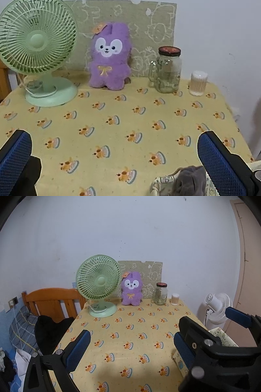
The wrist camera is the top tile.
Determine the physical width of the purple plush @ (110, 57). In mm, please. Around 127 mm.
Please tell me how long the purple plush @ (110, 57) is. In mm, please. Around 224 mm.
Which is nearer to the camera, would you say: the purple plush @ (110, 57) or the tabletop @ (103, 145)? The tabletop.
